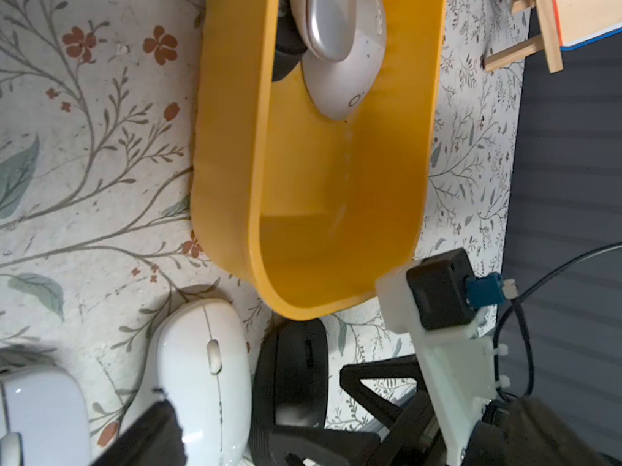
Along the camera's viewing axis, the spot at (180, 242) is 22.2 cm out.
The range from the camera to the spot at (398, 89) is 28.6 cm.
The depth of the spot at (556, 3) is 39.9 cm.
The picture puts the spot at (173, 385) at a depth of 20.0 cm.
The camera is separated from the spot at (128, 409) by 21.5 cm.
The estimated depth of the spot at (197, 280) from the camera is 23.5 cm.
